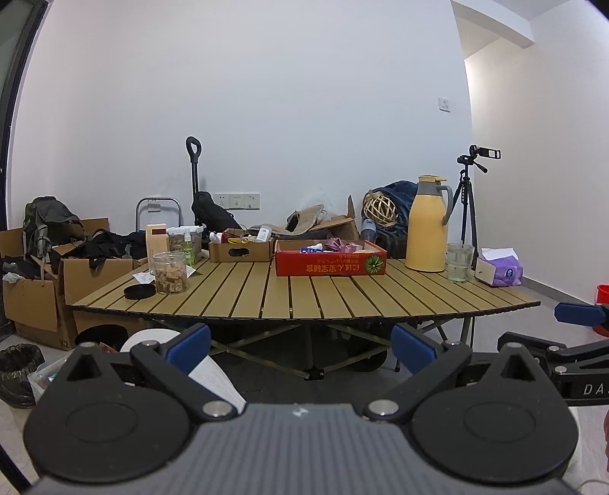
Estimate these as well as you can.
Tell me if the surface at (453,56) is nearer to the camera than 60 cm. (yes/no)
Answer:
No
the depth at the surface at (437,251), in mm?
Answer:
843
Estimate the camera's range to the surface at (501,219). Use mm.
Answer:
2324
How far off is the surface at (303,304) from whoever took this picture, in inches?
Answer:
23.7
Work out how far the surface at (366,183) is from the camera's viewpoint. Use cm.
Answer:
156.9
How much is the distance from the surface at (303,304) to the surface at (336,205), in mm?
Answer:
1073
